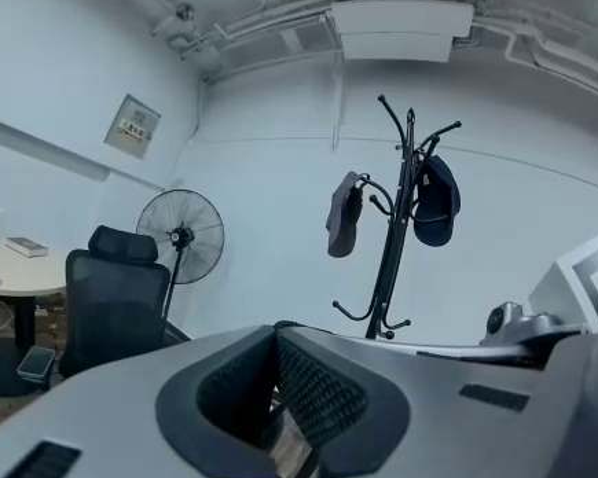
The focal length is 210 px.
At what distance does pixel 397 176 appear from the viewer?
1.45 meters

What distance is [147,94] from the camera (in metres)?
1.59

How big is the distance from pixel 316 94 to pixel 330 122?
0.40 m

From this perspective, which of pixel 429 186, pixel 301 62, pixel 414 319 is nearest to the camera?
pixel 429 186

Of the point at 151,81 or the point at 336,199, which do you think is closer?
the point at 336,199

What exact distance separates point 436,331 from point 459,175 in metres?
1.09

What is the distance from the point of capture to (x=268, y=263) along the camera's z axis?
1663 mm

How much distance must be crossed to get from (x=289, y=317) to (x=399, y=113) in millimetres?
1878

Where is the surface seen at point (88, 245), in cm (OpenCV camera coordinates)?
(-99.9, 4.5, 71.0)

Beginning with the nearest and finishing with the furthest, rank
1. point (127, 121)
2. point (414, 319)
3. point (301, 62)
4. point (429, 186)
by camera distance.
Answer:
point (429, 186) → point (414, 319) → point (127, 121) → point (301, 62)

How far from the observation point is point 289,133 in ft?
5.89

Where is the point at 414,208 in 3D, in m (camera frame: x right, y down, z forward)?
(0.371, -0.095, 0.629)

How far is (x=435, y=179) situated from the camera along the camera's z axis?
589 millimetres

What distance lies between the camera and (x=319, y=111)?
1.73m

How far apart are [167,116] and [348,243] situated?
250.1 centimetres

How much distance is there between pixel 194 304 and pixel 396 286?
1.78 meters

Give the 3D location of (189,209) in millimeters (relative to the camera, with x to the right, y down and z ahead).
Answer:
(-949, -253, 1637)

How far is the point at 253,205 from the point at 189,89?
6.043 feet

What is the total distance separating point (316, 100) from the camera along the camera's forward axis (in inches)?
69.18

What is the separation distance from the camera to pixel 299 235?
1.62m

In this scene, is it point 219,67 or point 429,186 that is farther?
point 219,67

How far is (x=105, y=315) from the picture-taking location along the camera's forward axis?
0.72 meters

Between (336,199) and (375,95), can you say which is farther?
(375,95)
